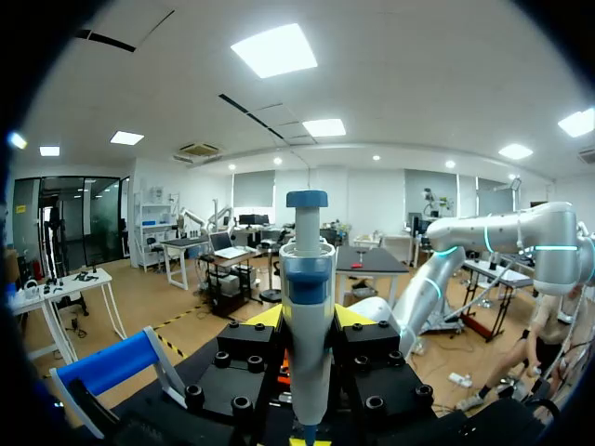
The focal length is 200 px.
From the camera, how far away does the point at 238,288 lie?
8.780 ft

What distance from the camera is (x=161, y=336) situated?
1.422 m

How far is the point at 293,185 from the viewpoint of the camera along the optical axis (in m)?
5.540

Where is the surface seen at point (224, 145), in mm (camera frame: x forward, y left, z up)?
(3551, 1691, 1792)

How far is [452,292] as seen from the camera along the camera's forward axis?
2649 millimetres

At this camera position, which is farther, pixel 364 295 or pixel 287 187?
pixel 287 187

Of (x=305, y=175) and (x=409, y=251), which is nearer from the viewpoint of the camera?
(x=409, y=251)

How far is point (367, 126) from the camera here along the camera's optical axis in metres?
2.713

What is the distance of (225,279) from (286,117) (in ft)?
8.159

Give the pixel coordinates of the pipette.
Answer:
[306,307]

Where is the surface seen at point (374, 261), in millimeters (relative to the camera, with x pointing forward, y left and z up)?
(1998, -719, -313)

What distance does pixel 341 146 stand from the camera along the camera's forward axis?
351.2 cm

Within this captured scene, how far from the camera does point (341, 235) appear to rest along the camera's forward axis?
3.900 meters

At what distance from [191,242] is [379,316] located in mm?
3417

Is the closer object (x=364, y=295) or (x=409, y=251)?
(x=364, y=295)

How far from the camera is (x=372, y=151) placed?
3.663 metres

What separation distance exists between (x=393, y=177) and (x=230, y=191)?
16.531ft

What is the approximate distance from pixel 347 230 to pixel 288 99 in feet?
10.044
